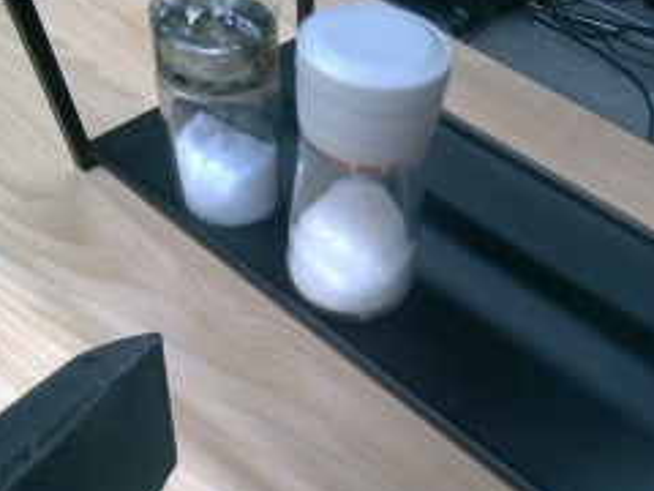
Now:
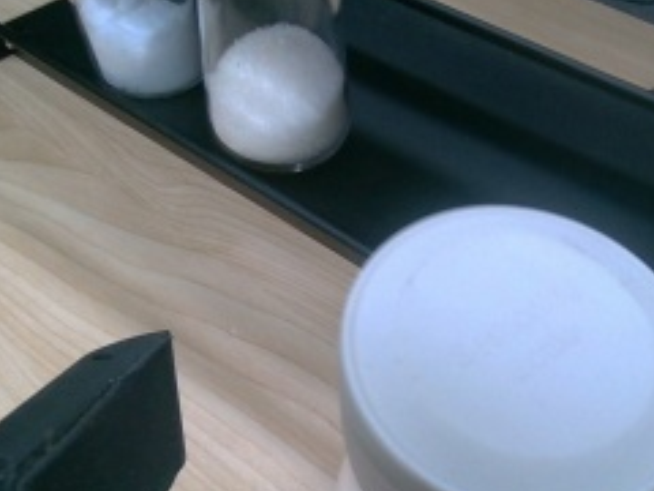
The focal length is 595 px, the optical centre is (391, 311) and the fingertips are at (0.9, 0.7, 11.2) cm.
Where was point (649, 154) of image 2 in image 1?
out of view
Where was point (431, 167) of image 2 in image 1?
[482, 316]
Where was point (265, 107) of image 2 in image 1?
[341, 265]
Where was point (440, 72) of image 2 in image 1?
[492, 211]
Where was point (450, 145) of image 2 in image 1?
[501, 294]
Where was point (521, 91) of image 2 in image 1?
[566, 237]
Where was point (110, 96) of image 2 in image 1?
[192, 226]
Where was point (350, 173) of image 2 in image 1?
[409, 320]
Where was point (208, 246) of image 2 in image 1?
[277, 383]
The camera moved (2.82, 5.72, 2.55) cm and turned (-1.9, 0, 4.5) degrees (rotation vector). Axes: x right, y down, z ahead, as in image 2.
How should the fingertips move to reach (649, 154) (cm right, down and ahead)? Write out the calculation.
In image 1: out of view, so can't triangulate
Depth by eye ≈ 30.2 cm
Right of the camera = (x − centre x) × depth / focal length = (649 − 391) × 30.2 / 595 = 13.1 cm
Down from the camera = (y − centre y) × depth / focal length = (154 − 311) × 30.2 / 595 = -8.0 cm
Offset = (right, down, depth) − fingertips = (13.1, -8.0, 30.2) − (0.9, 0.7, 11.2) = (12.2, -8.7, 19.0) cm
Between the fingers? no
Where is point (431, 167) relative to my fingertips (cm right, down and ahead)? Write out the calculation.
In image 1: (482, 316)
Lens distortion: small
With the camera's turn undone = (482, 316) rotated by (1.9, 0, -4.5) degrees = (481, 289)
Parallax in y = 289 − 167 = 122 px
Pixels from centre = 289 − 311 = -22 px
Depth = (focal length × move down − pixels from centre × move ahead) / parallax = (595 × 5.72 − (-22) × 2.55) / 122 = (3403.4 − (-56.1)) / 122 = 3459.5 / 122 = 28.4 cm
Right of the camera = (x − centre x) × depth / focal length = (431 − 391) × 28.4 / 595 = 1.9 cm
Down from the camera = (y − centre y) × depth / focal length = (167 − 311) × 28.4 / 595 = -6.9 cm
Offset = (right, down, depth) − fingertips = (1.9, -6.9, 28.4) − (0.9, 0.7, 11.2) = (1.0, -7.6, 17.2) cm
Between the fingers? no
